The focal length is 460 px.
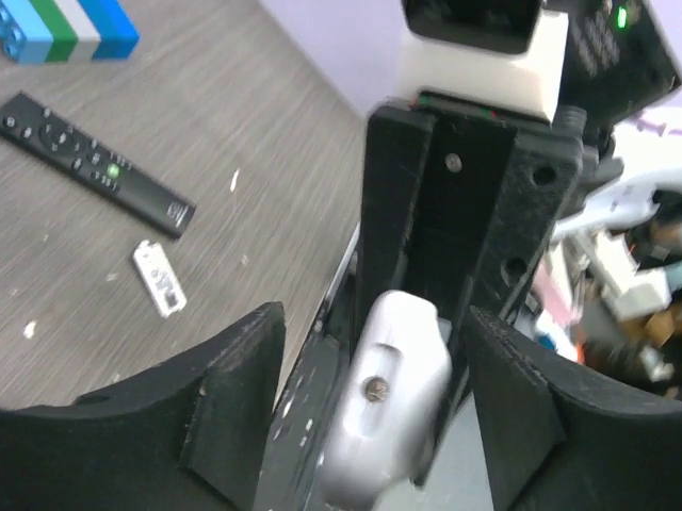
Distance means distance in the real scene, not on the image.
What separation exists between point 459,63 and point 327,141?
488 millimetres

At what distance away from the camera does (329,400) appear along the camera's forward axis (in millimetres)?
466

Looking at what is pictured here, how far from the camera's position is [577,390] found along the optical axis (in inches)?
2.88

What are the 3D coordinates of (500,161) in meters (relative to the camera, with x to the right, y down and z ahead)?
(0.055, -0.033, 0.156)

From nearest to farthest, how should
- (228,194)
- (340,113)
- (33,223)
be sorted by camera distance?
(33,223) → (228,194) → (340,113)

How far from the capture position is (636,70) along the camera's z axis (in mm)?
184

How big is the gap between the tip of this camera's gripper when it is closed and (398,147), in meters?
0.06

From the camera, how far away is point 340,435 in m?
0.09

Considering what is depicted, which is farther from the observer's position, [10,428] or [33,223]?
[33,223]

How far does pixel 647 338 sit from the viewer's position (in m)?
2.85

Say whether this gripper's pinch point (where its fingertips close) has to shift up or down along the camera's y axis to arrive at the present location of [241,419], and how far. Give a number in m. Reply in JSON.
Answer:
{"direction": "down", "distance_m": 0.019}

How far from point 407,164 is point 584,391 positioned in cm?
10.0

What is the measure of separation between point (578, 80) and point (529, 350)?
0.503 ft

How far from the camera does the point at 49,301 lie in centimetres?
33.6

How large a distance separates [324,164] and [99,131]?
0.889ft

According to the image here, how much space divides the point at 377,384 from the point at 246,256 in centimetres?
38.3

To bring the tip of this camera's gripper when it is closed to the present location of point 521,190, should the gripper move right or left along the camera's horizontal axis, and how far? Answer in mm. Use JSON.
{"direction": "right", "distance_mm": 49}

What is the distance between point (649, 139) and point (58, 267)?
1.476 feet

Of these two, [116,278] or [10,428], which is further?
[116,278]

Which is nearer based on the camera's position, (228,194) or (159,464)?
(159,464)

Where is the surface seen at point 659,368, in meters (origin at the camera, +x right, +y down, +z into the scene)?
(1.974, 0.705, 2.675)

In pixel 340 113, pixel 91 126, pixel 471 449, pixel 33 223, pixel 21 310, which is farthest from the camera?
pixel 340 113

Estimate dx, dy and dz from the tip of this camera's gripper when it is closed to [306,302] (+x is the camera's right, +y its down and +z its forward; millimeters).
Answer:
(-46, 31, 345)

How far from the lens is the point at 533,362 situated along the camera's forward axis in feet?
0.29

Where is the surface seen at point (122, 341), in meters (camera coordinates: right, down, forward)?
(-0.162, 0.064, 0.357)

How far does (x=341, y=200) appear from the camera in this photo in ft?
1.98

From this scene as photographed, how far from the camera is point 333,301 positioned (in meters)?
0.52
